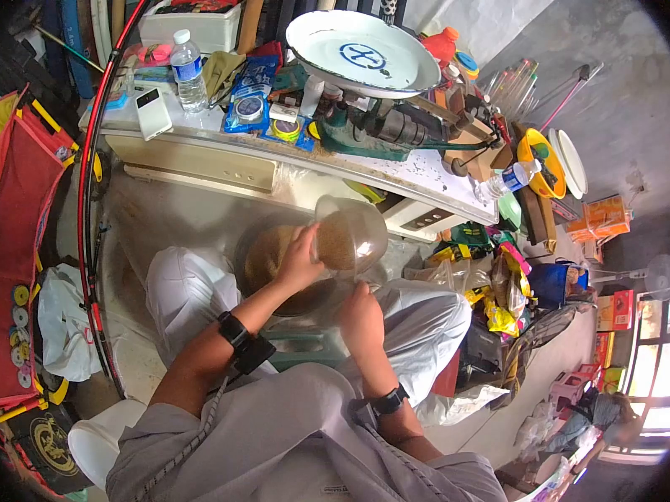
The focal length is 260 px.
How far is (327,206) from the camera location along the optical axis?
51.5 cm

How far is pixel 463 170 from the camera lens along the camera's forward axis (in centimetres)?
60.7

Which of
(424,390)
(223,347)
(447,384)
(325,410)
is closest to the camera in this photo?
(325,410)

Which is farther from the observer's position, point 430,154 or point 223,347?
point 430,154

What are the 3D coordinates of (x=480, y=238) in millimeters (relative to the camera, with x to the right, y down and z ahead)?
(601, -48, 938)

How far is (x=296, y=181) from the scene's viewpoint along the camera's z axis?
0.87 metres

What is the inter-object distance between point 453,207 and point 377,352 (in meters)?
0.46

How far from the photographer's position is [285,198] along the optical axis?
0.83m

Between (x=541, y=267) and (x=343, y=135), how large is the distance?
4.247 ft

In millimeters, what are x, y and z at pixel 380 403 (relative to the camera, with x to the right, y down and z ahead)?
(72, 240, 347)

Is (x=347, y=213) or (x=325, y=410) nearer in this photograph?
(x=325, y=410)

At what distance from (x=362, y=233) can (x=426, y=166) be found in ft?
0.91

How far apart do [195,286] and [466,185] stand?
2.331ft

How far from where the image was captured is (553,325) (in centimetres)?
122.2

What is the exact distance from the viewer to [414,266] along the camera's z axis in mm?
1027

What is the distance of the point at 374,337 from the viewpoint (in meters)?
0.38

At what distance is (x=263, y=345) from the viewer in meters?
0.38

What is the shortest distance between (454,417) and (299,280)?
1005 millimetres

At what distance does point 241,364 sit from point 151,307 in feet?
0.63

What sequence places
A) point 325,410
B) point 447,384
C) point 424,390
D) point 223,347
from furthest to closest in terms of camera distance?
point 447,384, point 424,390, point 223,347, point 325,410

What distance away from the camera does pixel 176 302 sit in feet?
1.17

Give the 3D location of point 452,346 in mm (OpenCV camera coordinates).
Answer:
(261, 213, 500)
